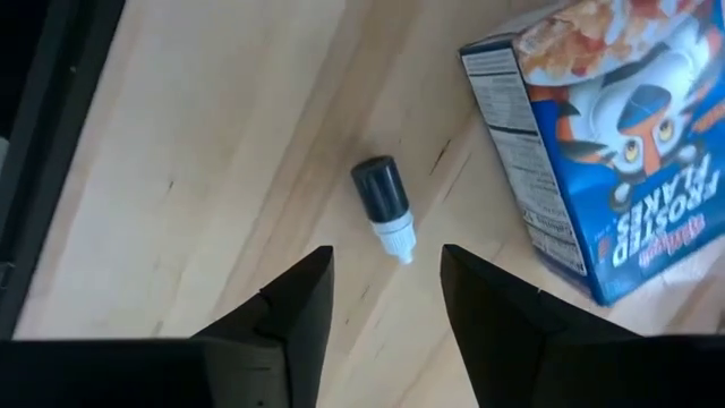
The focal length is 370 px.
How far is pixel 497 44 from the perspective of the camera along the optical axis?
0.404ft

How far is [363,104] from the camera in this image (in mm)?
153

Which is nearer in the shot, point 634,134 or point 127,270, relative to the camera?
point 634,134

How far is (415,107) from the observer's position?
15.7 centimetres

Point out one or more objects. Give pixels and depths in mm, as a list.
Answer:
- tiny dark-capped bottle (384, 204): 150 mm

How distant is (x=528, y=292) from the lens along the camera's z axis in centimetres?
7.4

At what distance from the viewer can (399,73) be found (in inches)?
5.96

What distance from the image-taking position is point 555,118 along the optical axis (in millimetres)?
123

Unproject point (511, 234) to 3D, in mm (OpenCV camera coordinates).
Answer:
(75, 15, 183)

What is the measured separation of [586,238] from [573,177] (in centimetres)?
2.7

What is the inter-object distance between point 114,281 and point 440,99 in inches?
6.29

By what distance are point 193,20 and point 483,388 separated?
149 millimetres

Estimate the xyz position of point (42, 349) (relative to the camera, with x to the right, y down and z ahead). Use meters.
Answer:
(-0.030, 0.014, 0.035)

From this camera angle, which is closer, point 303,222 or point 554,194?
point 554,194

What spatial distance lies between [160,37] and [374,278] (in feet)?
0.435

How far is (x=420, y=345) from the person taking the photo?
19.4 cm

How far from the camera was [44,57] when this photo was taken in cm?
12.9

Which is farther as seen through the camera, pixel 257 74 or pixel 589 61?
pixel 257 74
